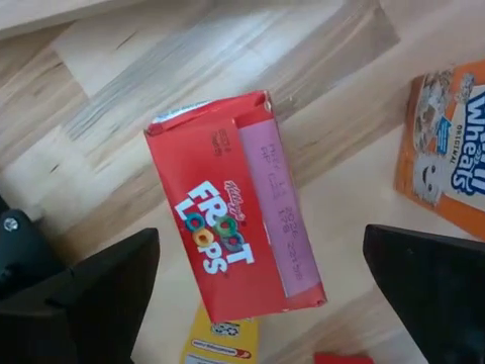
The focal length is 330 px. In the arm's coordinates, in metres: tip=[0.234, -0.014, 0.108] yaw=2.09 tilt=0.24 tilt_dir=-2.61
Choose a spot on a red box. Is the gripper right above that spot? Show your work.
Red box: at (214, 142)
Going straight down, the gripper lands at: (260, 242)
Offset right in the picture ≈ -0.015 m
Offset up in the picture ≈ 0.033 m
Picture right, in the arm's axes = (cos(yaw), sin(yaw)) = (cos(2.09), sin(2.09)) = (-0.496, 0.868)
Picture up, in the arm's axes = (-sin(yaw), cos(yaw)) = (-0.868, -0.496)
Move = offset right × picture right + offset up × picture up = -0.015 × (-0.496, 0.868) + 0.033 × (-0.868, -0.496) = (-0.021, -0.029) m
Goal = tip + move = (0.234, -0.014) + (-0.021, -0.029) = (0.213, -0.043) m
Distance to move = √((-0.021)² + (-0.029)²) = 0.036 m
Lined up (within 0.02 m)? 0.036 ≥ 0.02, so no
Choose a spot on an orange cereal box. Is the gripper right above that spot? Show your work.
Orange cereal box: at (473, 170)
Going straight down, the gripper lands at: (260, 242)
Offset right in the picture ≈ 0.095 m
Offset up in the picture ≈ 0.022 m
Picture right, in the arm's axes = (cos(yaw), sin(yaw)) = (cos(2.09), sin(2.09)) = (-0.496, 0.868)
Picture up, in the arm's axes = (-sin(yaw), cos(yaw)) = (-0.868, -0.496)
Move = offset right × picture right + offset up × picture up = 0.095 × (-0.496, 0.868) + 0.022 × (-0.868, -0.496) = (-0.066, 0.072) m
Goal = tip + move = (0.234, -0.014) + (-0.066, 0.072) = (0.168, 0.058) m
Distance to move = √((-0.066)² + 0.072²) = 0.098 m
Lined up (within 0.02 m)? 0.098 ≥ 0.02, so no
